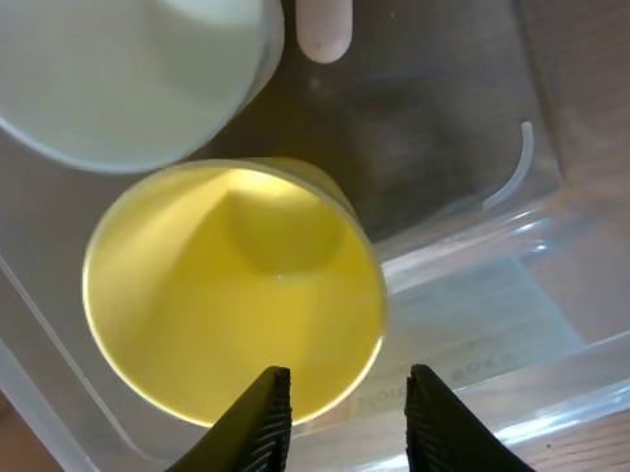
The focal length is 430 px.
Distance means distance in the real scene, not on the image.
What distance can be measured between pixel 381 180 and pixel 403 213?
0.057ft

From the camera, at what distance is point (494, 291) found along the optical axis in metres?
0.189

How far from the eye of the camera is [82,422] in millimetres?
244

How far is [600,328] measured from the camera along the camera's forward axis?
0.189 metres

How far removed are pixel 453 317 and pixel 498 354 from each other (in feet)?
0.098

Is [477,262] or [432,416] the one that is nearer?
[432,416]

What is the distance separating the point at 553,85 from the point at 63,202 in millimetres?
219

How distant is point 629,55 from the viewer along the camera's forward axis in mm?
154

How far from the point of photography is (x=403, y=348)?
204 mm

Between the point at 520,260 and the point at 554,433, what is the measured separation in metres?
0.099

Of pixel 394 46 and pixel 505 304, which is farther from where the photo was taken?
pixel 505 304

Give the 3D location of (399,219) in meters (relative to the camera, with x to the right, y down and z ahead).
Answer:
(0.037, -0.007, 0.185)

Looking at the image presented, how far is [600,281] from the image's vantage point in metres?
0.182

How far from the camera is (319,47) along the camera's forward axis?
6.52 inches

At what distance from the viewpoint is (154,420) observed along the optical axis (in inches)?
9.32

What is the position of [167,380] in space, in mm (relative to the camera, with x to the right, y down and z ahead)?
(-44, 43, 128)

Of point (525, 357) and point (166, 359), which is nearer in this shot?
point (166, 359)
